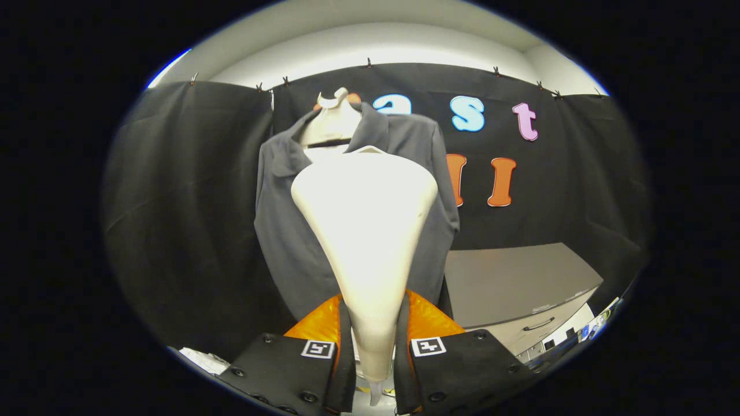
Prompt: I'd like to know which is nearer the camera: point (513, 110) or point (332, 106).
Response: point (332, 106)

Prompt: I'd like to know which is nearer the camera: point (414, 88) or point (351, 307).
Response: point (351, 307)

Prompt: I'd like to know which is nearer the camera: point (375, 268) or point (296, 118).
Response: point (375, 268)

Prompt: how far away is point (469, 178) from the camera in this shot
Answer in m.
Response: 0.829

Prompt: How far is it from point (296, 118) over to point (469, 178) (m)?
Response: 0.986

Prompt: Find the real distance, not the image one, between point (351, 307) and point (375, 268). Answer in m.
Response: 0.041

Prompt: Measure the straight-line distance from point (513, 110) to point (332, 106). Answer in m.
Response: 0.949

